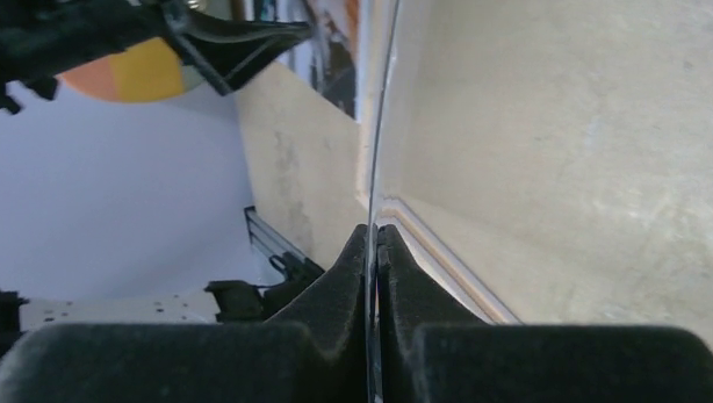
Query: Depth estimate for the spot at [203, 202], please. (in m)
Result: 0.890
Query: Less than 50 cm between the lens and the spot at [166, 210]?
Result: no
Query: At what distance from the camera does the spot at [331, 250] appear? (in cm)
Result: 62.3
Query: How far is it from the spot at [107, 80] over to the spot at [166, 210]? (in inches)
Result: 11.3
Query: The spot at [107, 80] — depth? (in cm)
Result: 62.4
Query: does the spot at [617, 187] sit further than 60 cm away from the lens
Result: no
